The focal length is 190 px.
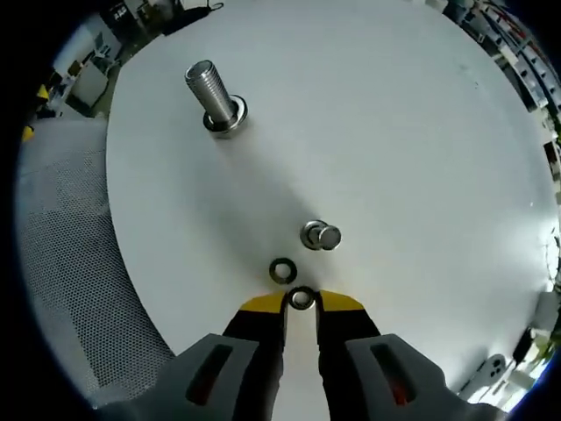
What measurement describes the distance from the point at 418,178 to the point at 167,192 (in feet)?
0.696

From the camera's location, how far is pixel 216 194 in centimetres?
13.0

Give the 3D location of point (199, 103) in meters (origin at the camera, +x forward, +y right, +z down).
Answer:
(0.141, -0.091, -0.104)

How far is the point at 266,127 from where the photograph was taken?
135 mm

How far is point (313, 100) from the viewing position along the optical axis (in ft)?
0.452

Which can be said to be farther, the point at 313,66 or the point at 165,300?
the point at 313,66

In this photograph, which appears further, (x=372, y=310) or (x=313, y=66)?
(x=313, y=66)

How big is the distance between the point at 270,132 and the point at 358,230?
0.322 ft

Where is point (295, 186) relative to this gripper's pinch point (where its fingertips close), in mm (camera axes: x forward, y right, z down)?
(2, -10, -73)

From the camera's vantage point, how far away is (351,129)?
0.134 metres

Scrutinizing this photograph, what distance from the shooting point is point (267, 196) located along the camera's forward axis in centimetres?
12.9

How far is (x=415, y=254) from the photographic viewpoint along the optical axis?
4.81 inches

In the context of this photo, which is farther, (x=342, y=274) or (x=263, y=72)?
(x=263, y=72)

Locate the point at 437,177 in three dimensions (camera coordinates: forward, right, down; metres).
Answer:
(0.129, 0.130, -0.030)

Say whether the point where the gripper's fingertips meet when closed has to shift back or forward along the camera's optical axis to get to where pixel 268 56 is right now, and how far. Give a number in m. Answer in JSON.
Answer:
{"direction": "forward", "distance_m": 0.019}

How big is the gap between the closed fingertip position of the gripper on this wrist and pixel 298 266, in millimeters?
20

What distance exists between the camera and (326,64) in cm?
14.4

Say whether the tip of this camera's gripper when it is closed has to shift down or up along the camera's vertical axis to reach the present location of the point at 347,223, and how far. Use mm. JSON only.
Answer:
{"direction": "up", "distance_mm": 47}

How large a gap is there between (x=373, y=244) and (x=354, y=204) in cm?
3.2

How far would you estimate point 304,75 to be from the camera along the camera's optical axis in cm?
14.2

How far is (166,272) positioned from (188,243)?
37 mm

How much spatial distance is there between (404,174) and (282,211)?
0.102 meters

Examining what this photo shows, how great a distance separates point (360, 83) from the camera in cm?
14.0

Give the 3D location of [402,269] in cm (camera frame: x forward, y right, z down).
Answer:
(12.1, 8.4, 4.5)

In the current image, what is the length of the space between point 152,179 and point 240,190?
0.304ft
